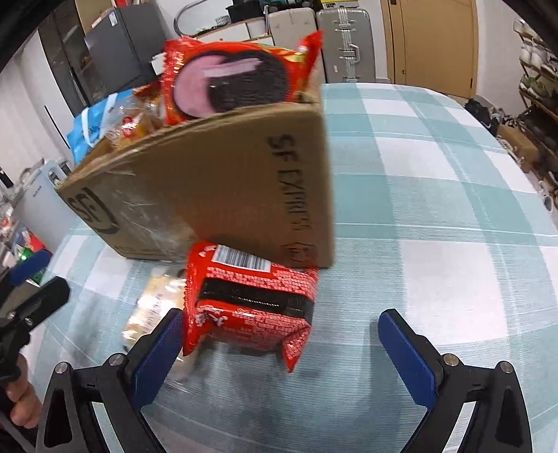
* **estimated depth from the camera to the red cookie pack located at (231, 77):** 7.9cm.
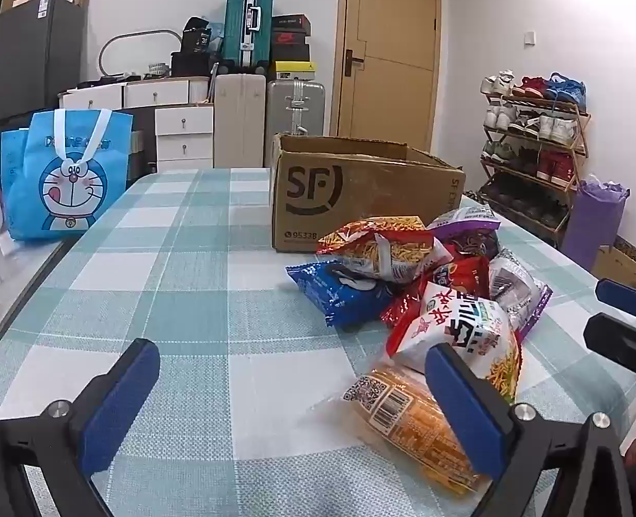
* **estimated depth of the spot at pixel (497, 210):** 212.5cm.
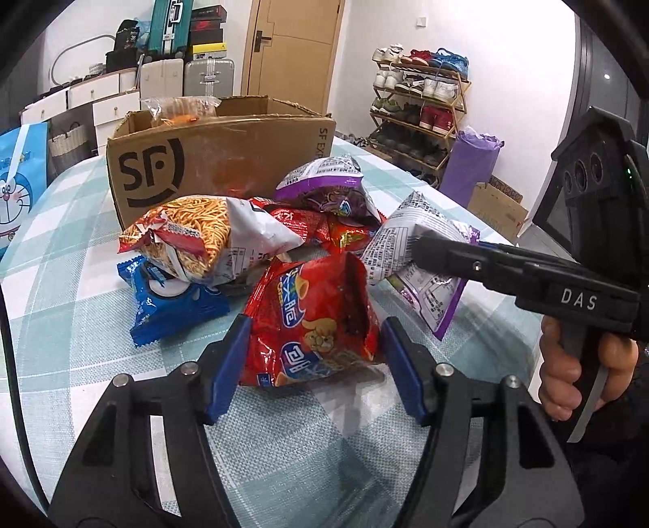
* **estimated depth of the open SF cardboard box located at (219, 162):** 22.4cm.
